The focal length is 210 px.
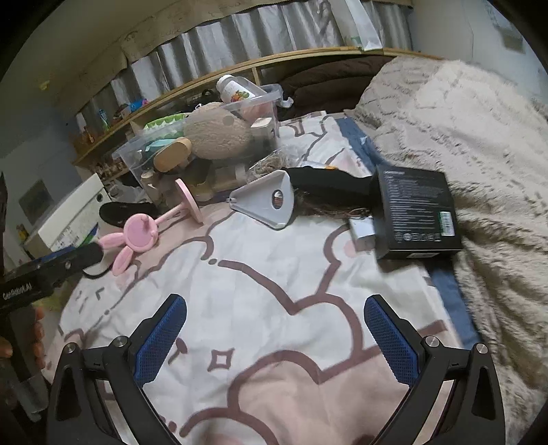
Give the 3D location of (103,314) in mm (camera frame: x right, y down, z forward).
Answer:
(-294, 136, 252)

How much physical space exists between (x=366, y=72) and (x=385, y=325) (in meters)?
0.921

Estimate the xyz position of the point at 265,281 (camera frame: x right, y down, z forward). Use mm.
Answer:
(-13, 56, 252)

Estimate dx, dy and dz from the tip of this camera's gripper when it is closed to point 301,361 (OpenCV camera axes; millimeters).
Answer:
(22, 81, 43)

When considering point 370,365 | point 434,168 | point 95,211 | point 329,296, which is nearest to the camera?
point 370,365

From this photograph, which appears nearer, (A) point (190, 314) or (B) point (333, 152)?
(A) point (190, 314)

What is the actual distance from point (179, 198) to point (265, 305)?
33.3cm

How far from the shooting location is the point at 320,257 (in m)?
0.259

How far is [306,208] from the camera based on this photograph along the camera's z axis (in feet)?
1.115

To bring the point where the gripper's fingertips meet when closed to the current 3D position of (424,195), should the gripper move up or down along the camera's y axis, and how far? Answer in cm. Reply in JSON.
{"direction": "up", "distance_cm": 8.0}

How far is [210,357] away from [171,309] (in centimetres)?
13.3

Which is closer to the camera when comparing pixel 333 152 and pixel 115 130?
pixel 333 152

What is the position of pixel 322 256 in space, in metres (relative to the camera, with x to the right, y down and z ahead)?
(0.057, 0.026, 0.259)

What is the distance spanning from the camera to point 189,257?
313 millimetres

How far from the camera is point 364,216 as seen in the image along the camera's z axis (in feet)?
0.865

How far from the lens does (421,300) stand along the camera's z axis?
0.528ft

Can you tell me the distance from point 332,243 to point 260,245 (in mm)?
101

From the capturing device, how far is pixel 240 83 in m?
0.318

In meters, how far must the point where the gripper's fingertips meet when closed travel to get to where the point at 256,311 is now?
0.107

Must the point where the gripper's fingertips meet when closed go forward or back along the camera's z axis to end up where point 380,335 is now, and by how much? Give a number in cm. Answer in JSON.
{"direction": "back", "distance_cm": 4.3}

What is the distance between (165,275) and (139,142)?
1.040 ft

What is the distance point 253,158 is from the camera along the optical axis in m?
0.389

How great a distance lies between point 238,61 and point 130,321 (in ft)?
4.223

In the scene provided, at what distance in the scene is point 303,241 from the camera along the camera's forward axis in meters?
0.290

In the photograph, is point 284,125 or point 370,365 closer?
point 370,365

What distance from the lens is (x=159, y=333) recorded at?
0.246 feet

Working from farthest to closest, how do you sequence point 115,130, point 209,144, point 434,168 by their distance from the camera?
point 115,130
point 209,144
point 434,168
